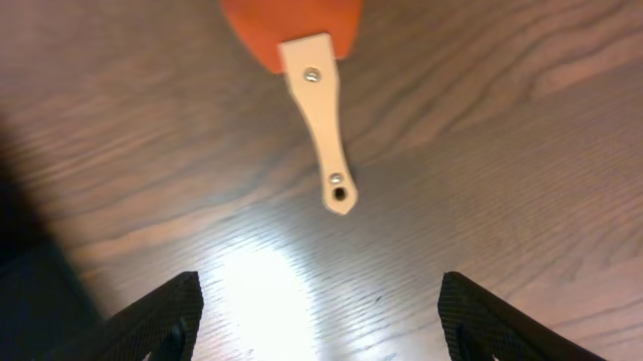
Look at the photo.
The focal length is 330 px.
> how far left or right do the fingers have to go to be in line with the beige tool handle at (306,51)
Left 0.3 inches.
> Before grasping, in my camera's picture, do I need to go up or down to point straight at the beige tool handle?
Up.
> Is the gripper going to be short of the beige tool handle even after moving 3 inches in the direction it points? Answer yes or no.
Yes.
